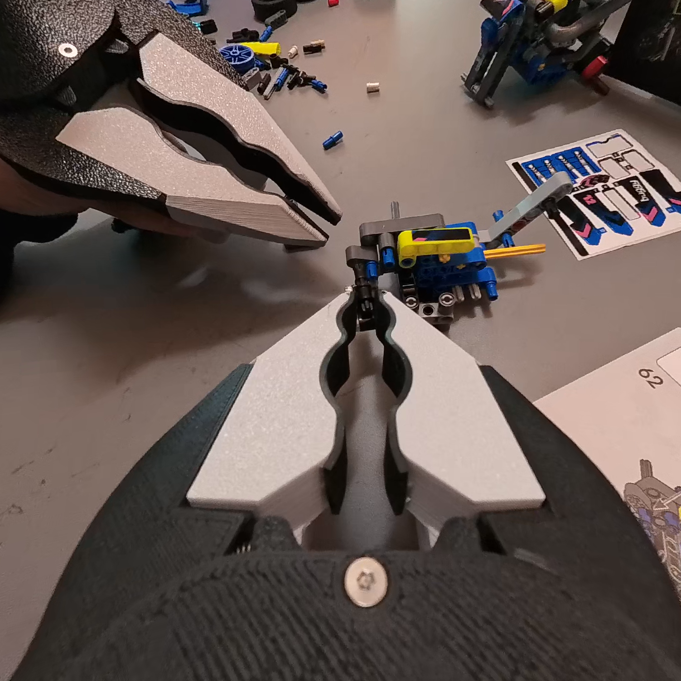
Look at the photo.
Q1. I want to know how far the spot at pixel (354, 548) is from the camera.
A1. 14.5 centimetres

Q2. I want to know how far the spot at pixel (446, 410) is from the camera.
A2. 8.0 centimetres

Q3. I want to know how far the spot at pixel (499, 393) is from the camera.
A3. 8.4 centimetres

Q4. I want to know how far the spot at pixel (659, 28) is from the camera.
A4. 19.9 centimetres

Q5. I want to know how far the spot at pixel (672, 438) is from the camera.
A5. 13.7 centimetres

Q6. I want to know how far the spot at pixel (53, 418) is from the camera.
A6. 19.4 centimetres

